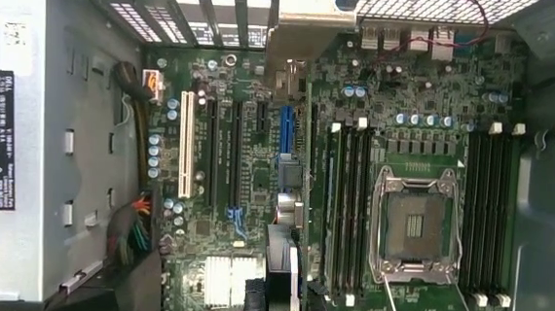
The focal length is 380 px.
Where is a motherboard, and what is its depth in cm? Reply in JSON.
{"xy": [406, 119], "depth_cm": 32.2}
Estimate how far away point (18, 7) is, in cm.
17.2
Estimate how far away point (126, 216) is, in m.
0.266
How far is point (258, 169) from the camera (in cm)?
32.6
